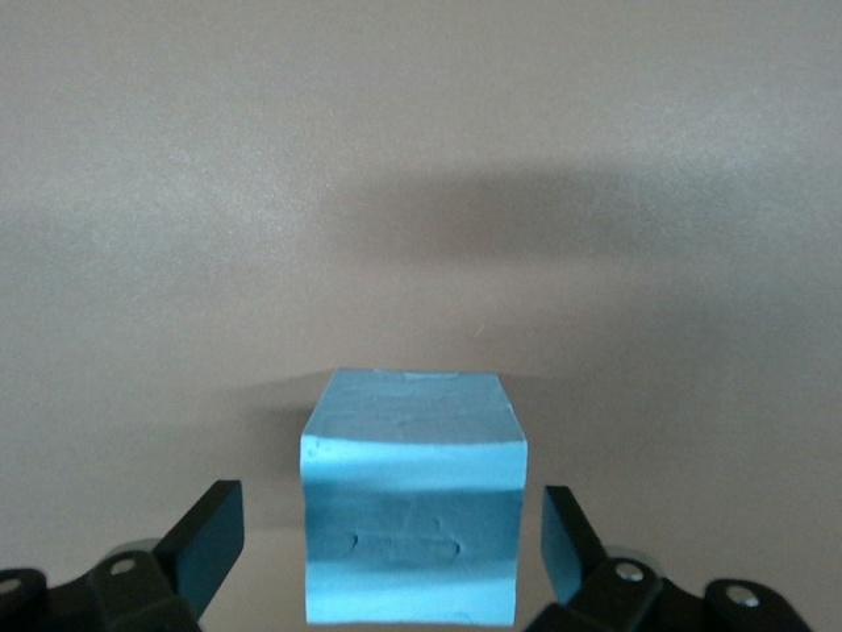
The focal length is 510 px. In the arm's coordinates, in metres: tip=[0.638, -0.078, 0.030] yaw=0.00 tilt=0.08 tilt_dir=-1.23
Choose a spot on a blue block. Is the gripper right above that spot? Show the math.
Blue block: at (409, 522)
Where the gripper would land: (393, 514)
Offset right in the image: about 0.005 m
Offset up in the image: about 0.015 m
Image right, in the arm's axes = (cos(yaw), sin(yaw)) = (cos(0.00), sin(0.00)) = (1.000, 0.000)
Image up, in the arm's axes = (-sin(yaw), cos(yaw)) = (0.000, 1.000)
Move = offset right * image right + offset up * image up = 0.005 * (1.000, 0.000) + 0.015 * (0.000, 1.000) = (0.005, 0.015) m
New position = tip + move = (0.638, -0.078) + (0.005, 0.015) = (0.643, -0.063) m
Distance to move = sqrt(0.005^2 + 0.015^2) = 0.016 m
Lined up (within 0.02 m)? 0.016 < 0.02, so yes
